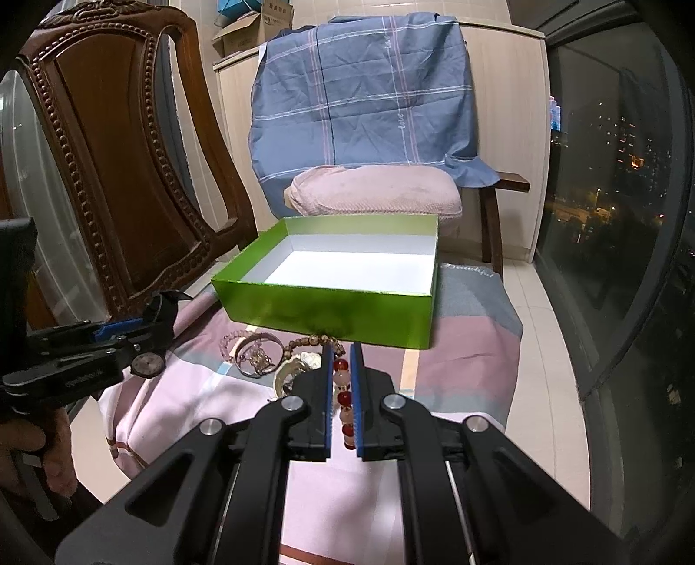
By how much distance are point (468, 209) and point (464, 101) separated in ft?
1.584

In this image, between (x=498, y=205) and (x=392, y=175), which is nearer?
(x=392, y=175)

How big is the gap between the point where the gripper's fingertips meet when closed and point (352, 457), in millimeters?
121

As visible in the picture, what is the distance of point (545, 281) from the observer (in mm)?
936

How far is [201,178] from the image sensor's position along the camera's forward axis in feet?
3.780

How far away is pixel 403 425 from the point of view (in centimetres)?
6.5

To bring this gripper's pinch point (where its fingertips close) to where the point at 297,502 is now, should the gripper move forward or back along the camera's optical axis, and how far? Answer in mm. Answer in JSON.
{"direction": "forward", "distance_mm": 25}

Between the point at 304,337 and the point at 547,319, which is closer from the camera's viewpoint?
the point at 304,337

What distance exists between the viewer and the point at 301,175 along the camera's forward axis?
63.2cm

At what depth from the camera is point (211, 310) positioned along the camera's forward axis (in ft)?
1.242

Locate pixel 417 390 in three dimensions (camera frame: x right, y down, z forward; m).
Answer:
(0.070, 0.101, 0.230)

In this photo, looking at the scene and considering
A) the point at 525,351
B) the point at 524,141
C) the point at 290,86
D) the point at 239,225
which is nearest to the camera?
the point at 239,225

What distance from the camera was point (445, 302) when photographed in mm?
319

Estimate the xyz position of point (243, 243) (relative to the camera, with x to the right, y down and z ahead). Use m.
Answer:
(-0.178, -0.071, 0.453)

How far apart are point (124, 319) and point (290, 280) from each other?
0.262m

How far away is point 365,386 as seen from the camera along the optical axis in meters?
0.087

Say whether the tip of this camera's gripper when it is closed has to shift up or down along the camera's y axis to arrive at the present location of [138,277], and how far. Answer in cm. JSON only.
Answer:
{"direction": "up", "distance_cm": 4.4}

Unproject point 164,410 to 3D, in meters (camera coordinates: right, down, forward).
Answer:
(-0.207, 0.148, 0.233)

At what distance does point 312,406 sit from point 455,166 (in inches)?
38.97

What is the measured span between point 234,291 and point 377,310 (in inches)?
7.09

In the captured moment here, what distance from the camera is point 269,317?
323 millimetres

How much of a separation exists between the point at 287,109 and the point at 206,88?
75.1cm

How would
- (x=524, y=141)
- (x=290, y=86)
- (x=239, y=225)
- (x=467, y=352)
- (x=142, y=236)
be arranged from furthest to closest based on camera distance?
(x=290, y=86)
(x=524, y=141)
(x=239, y=225)
(x=142, y=236)
(x=467, y=352)

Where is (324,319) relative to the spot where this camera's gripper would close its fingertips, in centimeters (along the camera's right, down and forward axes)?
(-2.1, 0.3, 16.0)

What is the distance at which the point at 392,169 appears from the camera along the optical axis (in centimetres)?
67.3

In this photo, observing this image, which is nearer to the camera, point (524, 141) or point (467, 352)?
point (467, 352)

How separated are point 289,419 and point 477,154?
1158 mm
